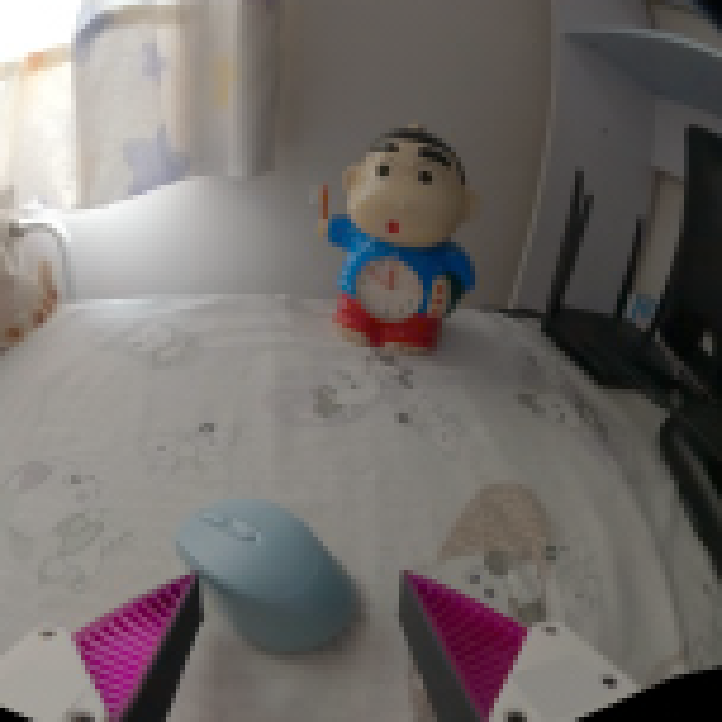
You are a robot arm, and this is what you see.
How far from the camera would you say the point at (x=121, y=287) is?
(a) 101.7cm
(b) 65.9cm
(b)
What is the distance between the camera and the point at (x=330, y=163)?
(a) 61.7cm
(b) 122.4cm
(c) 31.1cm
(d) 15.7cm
(a)
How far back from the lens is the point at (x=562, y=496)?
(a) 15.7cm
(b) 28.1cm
(b)
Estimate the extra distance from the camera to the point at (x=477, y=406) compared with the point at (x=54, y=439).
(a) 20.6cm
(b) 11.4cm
(b)
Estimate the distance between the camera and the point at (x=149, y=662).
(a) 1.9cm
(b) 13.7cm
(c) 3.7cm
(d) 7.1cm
(d)
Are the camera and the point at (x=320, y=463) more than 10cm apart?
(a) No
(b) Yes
(b)
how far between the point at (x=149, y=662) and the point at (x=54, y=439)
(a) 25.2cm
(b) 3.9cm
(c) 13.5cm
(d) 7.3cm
(a)
